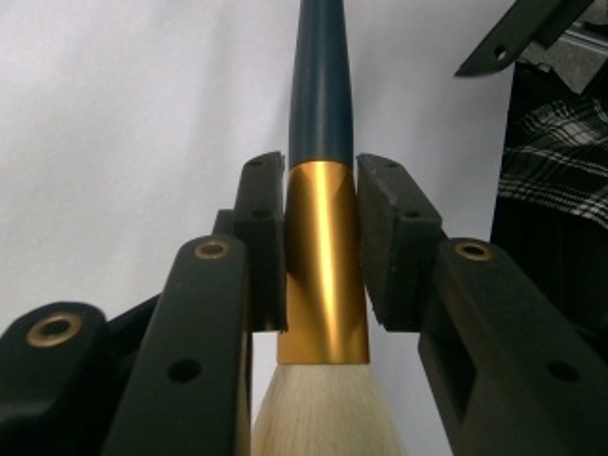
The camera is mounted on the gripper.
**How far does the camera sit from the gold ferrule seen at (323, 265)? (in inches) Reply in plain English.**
The gold ferrule seen at (323, 265) appears at a camera distance of 3.3 inches.

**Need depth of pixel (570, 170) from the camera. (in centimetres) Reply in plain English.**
The range from the camera to pixel (570, 170) is 21.6 centimetres.

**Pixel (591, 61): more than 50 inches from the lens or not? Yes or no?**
no

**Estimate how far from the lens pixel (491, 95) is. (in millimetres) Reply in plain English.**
The range from the camera to pixel (491, 95) is 229 millimetres.

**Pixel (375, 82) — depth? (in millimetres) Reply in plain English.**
Looking through the camera, pixel (375, 82) is about 222 millimetres away.

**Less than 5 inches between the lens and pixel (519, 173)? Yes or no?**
no

